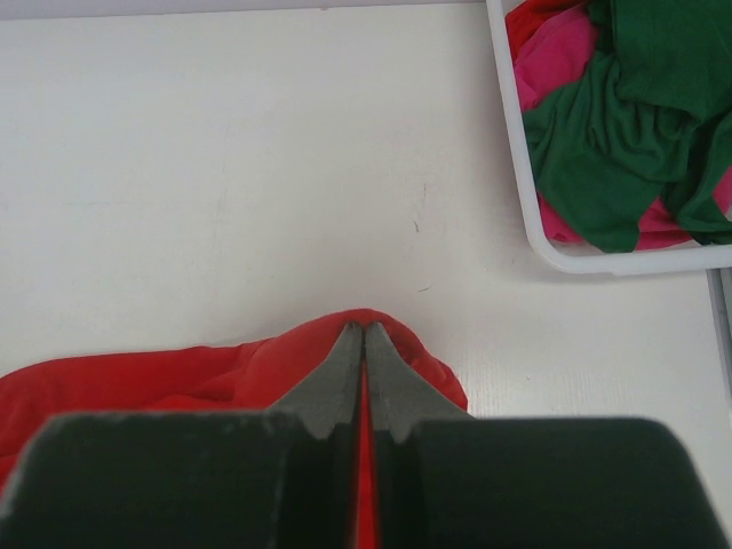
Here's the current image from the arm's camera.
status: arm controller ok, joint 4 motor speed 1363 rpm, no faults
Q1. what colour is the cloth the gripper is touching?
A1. bright red

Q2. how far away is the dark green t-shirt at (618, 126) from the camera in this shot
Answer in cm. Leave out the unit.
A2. 37.0

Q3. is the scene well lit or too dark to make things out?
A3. It's well lit, and the fabric and table are easy to make out.

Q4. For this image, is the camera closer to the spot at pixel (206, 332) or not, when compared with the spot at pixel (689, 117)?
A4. No

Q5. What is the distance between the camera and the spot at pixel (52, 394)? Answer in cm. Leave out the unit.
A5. 44.4

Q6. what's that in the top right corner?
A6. It's a white-rimmed bin with crumpled fabric in it.

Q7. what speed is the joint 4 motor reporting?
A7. Joint 4 motor is reporting 1363 rpm.

